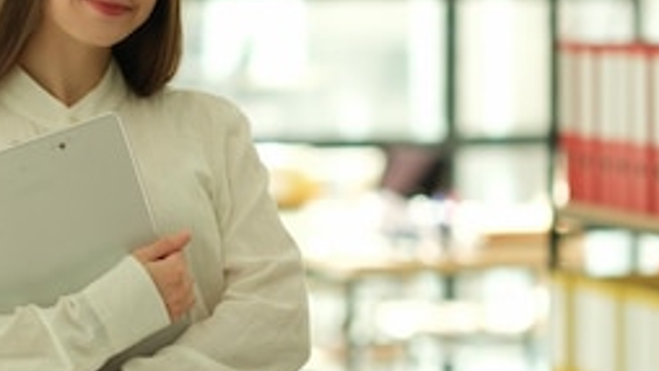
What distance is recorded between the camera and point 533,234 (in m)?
7.11

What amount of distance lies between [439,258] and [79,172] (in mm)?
4225

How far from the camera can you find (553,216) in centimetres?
545

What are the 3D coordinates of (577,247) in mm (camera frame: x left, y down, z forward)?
(-838, 211, 8141)

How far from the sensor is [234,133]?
9.16ft

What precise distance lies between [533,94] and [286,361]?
233 inches

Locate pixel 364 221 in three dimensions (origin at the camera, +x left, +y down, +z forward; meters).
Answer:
(-0.11, 0.11, 7.22)

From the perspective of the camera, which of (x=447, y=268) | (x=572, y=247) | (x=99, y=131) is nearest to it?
(x=99, y=131)

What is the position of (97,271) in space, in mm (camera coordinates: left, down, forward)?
(262, 97, 2687)

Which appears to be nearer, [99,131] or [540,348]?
[99,131]

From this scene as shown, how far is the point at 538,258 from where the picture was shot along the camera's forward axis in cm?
689

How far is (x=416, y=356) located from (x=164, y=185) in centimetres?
552

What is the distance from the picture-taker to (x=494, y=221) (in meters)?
7.39

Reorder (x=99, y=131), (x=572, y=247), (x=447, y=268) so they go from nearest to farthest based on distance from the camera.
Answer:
(x=99, y=131) < (x=447, y=268) < (x=572, y=247)

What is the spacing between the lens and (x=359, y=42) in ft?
27.7

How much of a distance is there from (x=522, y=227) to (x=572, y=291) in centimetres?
185

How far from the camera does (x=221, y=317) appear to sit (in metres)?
2.69

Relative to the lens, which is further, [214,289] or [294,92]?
[294,92]

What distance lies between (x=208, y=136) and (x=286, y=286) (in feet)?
0.65

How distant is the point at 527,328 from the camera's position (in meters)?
7.30

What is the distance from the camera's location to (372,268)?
6.68 metres

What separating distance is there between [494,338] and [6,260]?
5078 mm

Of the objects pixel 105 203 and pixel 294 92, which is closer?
pixel 105 203
